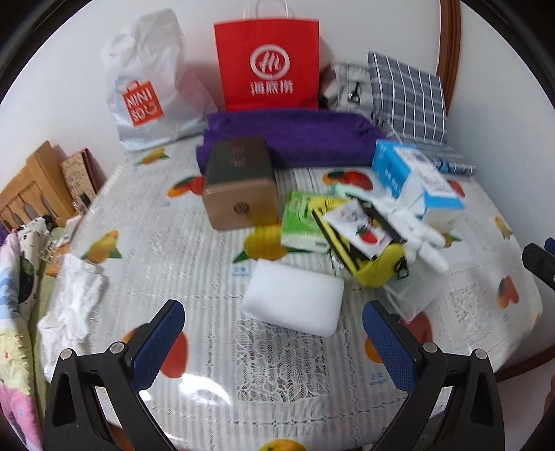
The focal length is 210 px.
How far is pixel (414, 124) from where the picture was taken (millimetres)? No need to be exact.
Approximately 388 millimeters.
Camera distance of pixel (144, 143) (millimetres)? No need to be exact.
Approximately 396 millimeters.
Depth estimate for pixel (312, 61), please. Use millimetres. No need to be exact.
Approximately 344 millimeters.
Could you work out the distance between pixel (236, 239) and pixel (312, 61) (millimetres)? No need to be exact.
Approximately 429 millimeters.
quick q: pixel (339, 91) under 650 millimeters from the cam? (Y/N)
Y.
